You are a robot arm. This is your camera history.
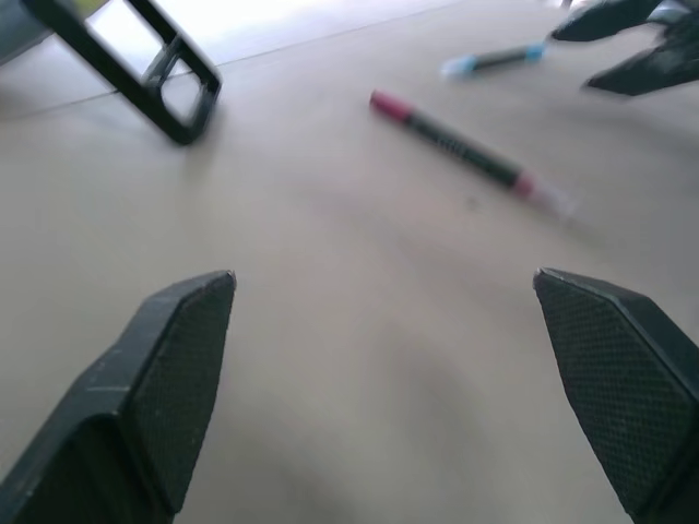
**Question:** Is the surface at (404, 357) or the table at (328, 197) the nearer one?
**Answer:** The surface at (404, 357).

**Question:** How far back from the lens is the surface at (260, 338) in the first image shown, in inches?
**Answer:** 4.8 inches.

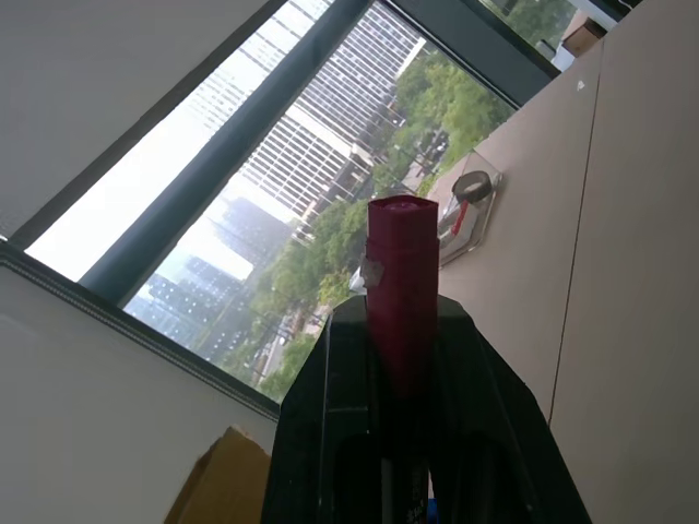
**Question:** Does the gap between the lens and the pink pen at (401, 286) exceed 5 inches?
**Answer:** No.

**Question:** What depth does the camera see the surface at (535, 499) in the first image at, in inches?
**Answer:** 3.8 inches.

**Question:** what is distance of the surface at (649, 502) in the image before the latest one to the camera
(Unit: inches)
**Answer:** 2.5 inches.

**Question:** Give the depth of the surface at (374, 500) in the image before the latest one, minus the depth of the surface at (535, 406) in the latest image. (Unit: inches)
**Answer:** 1.2 inches.

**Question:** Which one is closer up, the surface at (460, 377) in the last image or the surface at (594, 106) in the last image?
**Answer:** The surface at (460, 377) in the last image.

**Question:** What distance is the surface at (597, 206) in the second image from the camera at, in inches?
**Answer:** 12.7 inches.

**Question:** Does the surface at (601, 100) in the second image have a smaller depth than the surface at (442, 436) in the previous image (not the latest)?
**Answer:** No.

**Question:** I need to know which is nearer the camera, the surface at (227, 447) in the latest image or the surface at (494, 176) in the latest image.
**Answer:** The surface at (227, 447) in the latest image.

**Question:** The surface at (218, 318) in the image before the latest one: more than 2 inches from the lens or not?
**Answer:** Yes.

